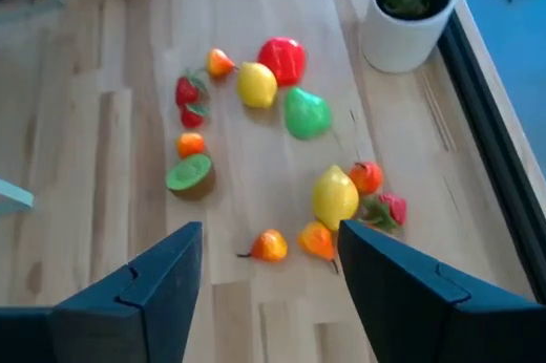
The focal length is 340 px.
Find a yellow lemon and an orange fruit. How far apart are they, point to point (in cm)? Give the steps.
Yellow lemon: at (334, 191), depth: about 30.2 cm
Orange fruit: at (191, 141), depth: about 35.8 cm
Offset in the image plane: about 14.4 cm
Depth offset = 35.8 - 30.2 = 5.6 cm
Distance = sqrt(offset in the image plane^2 + depth offset^2) = sqrt(14.4^2 + 5.6^2) = 15.5 cm
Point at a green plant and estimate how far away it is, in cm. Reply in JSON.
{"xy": [408, 1], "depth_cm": 30.9}
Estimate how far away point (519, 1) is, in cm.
133.5
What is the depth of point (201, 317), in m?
0.320
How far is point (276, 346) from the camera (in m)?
0.300
